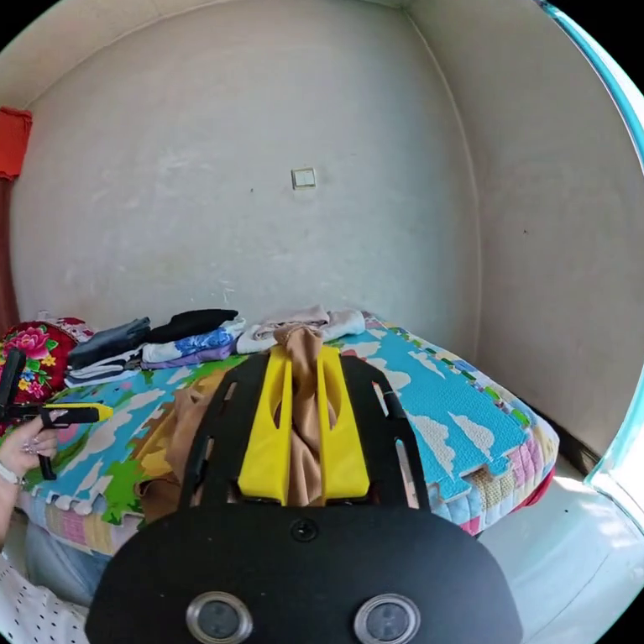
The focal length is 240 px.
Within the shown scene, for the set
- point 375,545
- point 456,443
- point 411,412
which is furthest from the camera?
point 411,412

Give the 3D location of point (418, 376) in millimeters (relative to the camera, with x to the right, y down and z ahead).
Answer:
(228, 123, 522)

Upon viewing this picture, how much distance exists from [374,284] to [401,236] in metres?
0.322

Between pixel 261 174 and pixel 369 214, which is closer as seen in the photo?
pixel 261 174

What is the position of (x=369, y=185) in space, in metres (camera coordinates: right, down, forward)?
(0.263, -0.737, 1.161)

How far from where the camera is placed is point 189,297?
1087mm

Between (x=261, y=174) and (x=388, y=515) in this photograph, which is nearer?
(x=388, y=515)

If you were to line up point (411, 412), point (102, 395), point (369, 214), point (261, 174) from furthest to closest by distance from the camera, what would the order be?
point (369, 214), point (261, 174), point (102, 395), point (411, 412)

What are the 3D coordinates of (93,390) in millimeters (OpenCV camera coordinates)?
(-882, 237, 620)

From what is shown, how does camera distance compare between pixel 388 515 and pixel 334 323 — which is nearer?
pixel 388 515

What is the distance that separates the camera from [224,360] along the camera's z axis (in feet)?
2.661

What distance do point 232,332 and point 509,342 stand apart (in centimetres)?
170.7

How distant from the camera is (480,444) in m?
0.292

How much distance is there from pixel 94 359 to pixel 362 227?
4.592ft

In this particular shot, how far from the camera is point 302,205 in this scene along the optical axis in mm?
1115

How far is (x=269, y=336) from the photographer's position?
88.6cm

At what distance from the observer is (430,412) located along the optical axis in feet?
1.273

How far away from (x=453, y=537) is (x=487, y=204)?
183.6 centimetres

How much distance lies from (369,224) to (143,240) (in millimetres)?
1181

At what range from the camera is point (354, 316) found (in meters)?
0.881

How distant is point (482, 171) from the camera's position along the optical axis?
3.949ft

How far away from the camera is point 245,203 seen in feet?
3.456
